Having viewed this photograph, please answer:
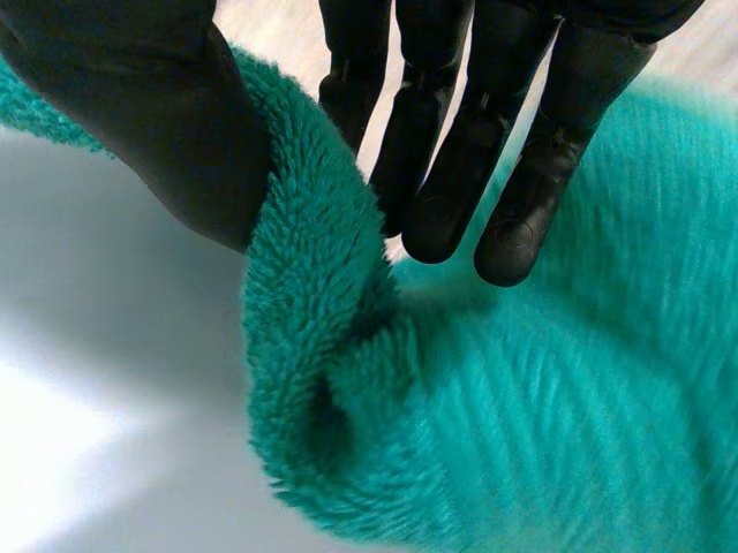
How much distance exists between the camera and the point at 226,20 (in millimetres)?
803

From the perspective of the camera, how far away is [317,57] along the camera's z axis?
2.358ft

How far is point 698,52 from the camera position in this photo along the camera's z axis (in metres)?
0.498

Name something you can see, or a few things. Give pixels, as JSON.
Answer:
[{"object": "fluffy towel", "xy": [345, 346]}]
